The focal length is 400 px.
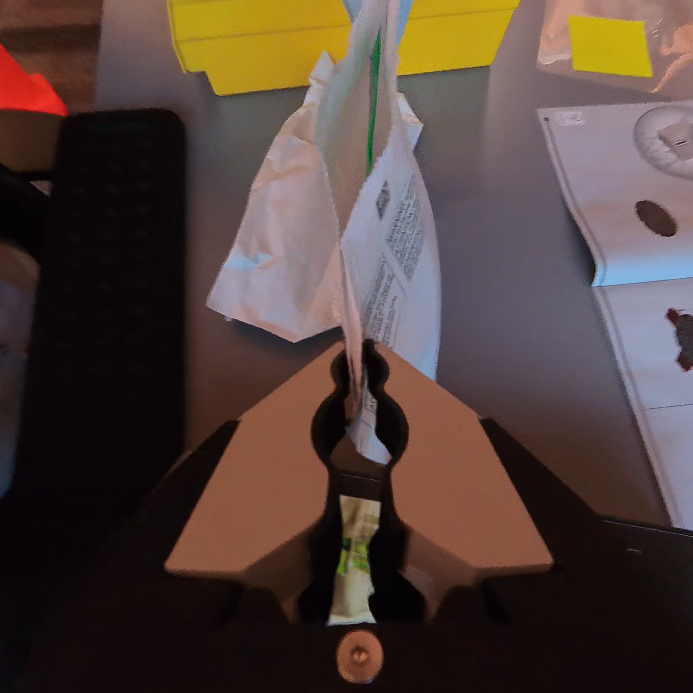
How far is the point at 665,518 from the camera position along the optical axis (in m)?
0.24

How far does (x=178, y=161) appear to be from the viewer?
0.35m

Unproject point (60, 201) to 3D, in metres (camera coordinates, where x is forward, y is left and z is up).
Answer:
(0.324, 0.215, 0.106)

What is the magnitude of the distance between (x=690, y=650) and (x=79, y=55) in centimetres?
199.1

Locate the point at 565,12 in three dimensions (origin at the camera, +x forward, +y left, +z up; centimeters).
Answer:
(43.4, -22.9, 34.3)

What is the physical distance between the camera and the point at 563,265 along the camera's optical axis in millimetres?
320

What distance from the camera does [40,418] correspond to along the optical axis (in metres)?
0.26

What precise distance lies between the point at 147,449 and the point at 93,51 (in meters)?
1.75

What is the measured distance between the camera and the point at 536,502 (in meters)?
0.07

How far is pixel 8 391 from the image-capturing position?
33.7 cm

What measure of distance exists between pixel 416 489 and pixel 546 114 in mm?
427

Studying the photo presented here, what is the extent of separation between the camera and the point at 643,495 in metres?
0.25

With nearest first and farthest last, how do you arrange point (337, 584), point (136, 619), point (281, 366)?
point (136, 619)
point (337, 584)
point (281, 366)

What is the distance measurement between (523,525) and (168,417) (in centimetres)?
24.7

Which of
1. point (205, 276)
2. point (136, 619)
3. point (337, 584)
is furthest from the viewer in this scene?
point (205, 276)

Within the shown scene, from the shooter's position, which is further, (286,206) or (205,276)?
(205,276)

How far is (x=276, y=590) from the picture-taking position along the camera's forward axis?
6.6cm

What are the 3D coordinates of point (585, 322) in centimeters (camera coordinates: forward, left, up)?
(30.0, -18.5, 1.7)

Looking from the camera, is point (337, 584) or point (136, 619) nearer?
point (136, 619)

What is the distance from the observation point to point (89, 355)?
27.6 centimetres

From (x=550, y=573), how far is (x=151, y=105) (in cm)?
46.2

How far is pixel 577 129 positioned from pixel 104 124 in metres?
0.41
